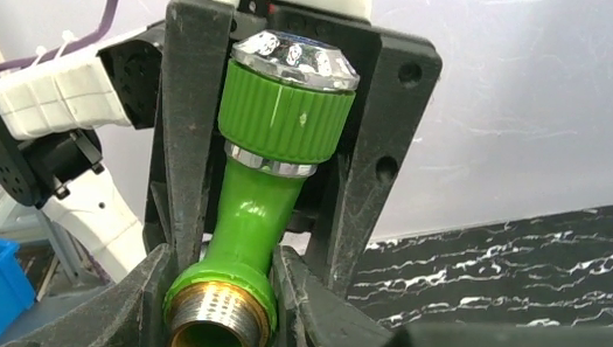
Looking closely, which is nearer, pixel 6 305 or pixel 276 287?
pixel 276 287

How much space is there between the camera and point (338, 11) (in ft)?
0.610

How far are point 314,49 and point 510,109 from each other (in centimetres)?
70.6

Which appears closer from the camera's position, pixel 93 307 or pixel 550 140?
pixel 93 307

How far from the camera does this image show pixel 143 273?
4.39 inches

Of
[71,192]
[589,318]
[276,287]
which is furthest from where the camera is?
[589,318]

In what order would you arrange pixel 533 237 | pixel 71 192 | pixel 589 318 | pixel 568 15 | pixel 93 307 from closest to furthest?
pixel 93 307 → pixel 71 192 → pixel 589 318 → pixel 568 15 → pixel 533 237

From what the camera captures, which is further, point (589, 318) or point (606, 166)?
point (606, 166)

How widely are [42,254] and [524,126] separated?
0.851 m

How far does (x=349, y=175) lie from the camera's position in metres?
0.173

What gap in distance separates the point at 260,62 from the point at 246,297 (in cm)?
6.1

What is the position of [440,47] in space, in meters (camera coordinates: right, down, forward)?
(0.180, -0.171, 0.723)

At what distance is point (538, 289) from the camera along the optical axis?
0.698 m

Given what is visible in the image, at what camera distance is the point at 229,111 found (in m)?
0.145

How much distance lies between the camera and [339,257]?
168 millimetres

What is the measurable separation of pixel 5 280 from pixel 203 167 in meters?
0.722

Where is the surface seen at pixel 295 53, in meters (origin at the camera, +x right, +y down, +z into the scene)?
(-0.003, -0.032, 0.139)

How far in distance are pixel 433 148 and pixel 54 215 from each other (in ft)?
1.833

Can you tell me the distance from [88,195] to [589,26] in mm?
677

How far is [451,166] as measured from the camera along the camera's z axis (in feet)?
2.705

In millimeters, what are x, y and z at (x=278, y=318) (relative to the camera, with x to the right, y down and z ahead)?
(-7, 36, 125)

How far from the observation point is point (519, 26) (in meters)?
0.718

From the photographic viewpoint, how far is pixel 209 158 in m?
0.166
